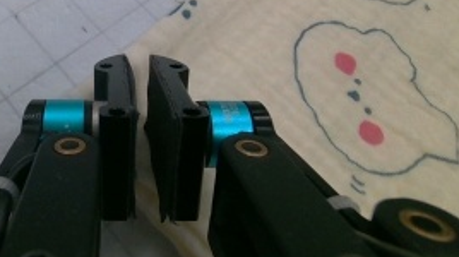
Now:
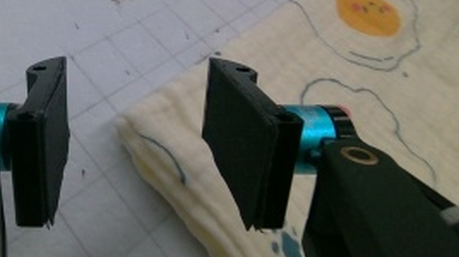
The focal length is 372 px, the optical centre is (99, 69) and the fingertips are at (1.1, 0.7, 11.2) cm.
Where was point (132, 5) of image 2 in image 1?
out of view
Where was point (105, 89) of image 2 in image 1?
[56, 52]
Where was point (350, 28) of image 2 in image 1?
out of view
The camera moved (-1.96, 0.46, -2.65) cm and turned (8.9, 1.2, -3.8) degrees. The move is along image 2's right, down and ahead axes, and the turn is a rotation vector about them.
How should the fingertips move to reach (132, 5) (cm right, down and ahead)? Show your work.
Match in image 1: out of view, so can't triangulate
Depth ≈ 18.1 cm
Right of the camera = (x − centre x) × depth / focal length = (132 − 99) × 18.1 / 372 = 1.6 cm
Down from the camera = (y − centre y) × depth / focal length = (5 − 69) × 18.1 / 372 = -3.1 cm
Offset = (right, down, depth) − fingertips = (1.6, -3.1, 18.1) − (1.1, 0.7, 11.2) = (0.5, -3.8, 6.9) cm
Would the fingertips close on that exact spot? no
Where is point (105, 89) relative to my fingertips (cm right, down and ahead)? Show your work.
Match in image 1: (56, 52)
Lens distortion: small
Corrected for the turn = (56, 52) rotated by (-8.9, -1.2, 3.8) degrees = (47, 107)
Disparity in x = 47 − 105 = -58 px
Pixels from centre = 47 − 99 = -52 px
Depth = (focal length × move right − pixels from centre × move ahead) / disparity = (372 × (-1.96) − (-52) × (-2.65)) / (-58) = (-729.12 − 137.8) / (-58) = -866.92 / (-58) = 14.9 cm
Right of the camera = (x − centre x) × depth / focal length = (105 − 99) × 14.9 / 372 = 0.2 cm
Down from the camera = (y − centre y) × depth / focal length = (89 − 69) × 14.9 / 372 = 0.8 cm
Offset = (right, down, depth) − fingertips = (0.2, 0.8, 14.9) − (1.1, 0.7, 11.2) = (-0.9, 0.1, 3.7) cm
Would the fingertips close on that exact spot? no
